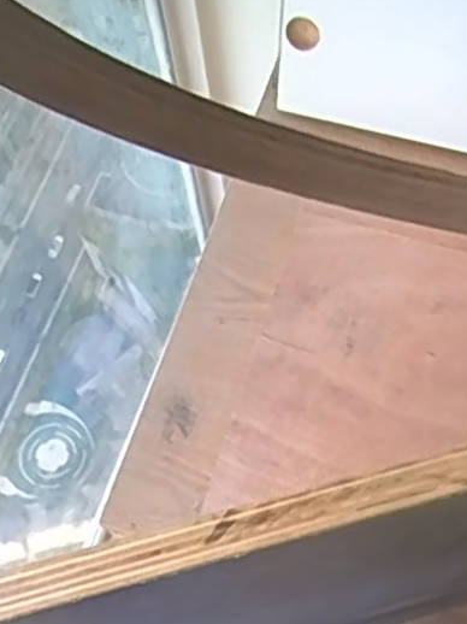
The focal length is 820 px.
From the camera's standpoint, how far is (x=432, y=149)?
900 mm

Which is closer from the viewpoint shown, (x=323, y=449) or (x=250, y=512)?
(x=250, y=512)

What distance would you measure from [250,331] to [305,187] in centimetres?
44.0

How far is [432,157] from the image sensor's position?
2.982 ft

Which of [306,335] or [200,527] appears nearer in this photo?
[200,527]

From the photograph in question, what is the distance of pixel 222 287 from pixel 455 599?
1.248ft

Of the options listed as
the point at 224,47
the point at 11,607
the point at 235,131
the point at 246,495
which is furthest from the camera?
the point at 224,47

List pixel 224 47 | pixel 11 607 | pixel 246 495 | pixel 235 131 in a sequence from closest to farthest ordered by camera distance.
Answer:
pixel 11 607, pixel 235 131, pixel 246 495, pixel 224 47

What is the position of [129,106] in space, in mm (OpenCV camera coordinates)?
(-41, -80, 339)

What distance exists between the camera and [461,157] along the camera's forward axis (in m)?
0.891

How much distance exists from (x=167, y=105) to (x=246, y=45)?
0.749m

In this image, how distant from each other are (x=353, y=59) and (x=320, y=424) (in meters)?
0.380

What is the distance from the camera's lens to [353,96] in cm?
89.7

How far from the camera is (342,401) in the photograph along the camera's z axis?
30.45 inches

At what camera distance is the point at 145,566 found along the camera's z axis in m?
0.339

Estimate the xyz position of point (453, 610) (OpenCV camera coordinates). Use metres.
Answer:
(0.187, 0.253, 0.670)

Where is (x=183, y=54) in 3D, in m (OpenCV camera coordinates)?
(-0.063, -0.330, 1.112)

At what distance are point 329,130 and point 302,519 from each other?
666 millimetres

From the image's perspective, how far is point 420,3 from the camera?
80.3 cm

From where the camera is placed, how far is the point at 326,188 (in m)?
0.393

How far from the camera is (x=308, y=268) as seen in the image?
0.844 metres

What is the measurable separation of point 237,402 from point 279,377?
0.156ft

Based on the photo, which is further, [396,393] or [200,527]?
[396,393]
